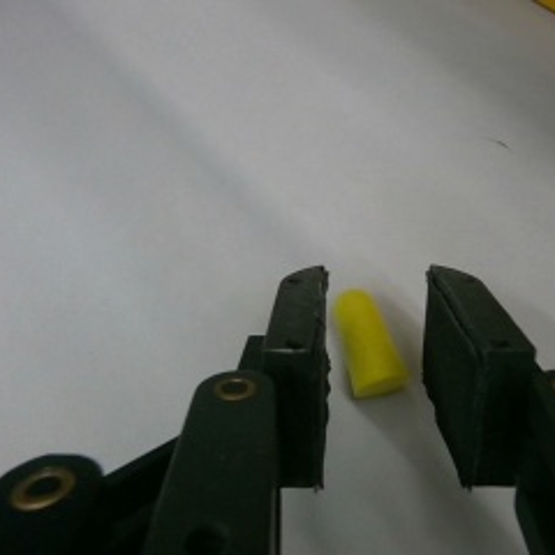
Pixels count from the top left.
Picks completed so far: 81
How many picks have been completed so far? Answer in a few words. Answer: 81 picks
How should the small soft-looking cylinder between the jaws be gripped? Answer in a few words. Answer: Gently, without squashing it
Depth reading at the small yellow foam earplug @ [368, 345]? Reply in plain English. Answer: That's 10.7 cm.
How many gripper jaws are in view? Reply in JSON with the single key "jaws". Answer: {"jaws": 2}
How broad is the small yellow foam earplug @ [368, 345]? Reply in plain English. Answer: Close to 1.1 cm.
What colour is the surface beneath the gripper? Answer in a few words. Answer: Pale grey or white
how long is the small yellow foam earplug @ [368, 345] actually, not in the image
Reply in plain English. Answer: Approximately 2.4 cm.
